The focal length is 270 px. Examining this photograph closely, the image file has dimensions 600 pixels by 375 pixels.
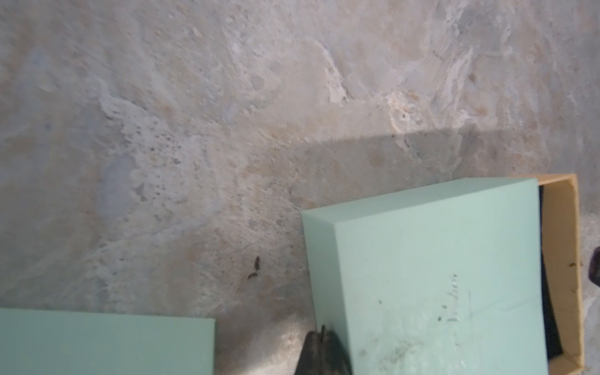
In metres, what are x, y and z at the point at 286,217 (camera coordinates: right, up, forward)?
(-0.005, -0.012, 0.112)

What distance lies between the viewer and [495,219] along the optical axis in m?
0.102

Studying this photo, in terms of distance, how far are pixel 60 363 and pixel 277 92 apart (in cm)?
9.9

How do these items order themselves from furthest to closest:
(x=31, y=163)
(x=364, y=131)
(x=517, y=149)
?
(x=517, y=149) → (x=364, y=131) → (x=31, y=163)

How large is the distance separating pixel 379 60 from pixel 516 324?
0.123 m

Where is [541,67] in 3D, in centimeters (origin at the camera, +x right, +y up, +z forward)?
(14.7, 6.8, 15.2)

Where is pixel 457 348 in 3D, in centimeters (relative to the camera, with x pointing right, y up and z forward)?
(5.9, -5.6, 9.6)

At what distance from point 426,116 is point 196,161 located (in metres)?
0.107

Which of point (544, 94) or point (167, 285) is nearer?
point (167, 285)

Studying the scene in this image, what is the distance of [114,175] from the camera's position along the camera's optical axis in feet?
0.315

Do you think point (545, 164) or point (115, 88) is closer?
point (115, 88)

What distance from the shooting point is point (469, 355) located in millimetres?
98

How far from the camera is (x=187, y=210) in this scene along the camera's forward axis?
0.102m

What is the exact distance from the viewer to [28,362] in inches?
2.70

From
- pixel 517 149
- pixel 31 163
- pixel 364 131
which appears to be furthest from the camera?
pixel 517 149

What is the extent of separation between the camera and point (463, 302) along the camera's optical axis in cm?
9.7

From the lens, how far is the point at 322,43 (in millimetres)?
114

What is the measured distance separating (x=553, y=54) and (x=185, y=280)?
23.3 centimetres

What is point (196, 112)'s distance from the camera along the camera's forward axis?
0.102 m

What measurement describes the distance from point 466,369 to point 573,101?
0.578 feet

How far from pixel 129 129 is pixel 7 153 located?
0.107 feet

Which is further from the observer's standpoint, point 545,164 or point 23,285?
point 545,164

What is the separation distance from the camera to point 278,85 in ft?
0.360
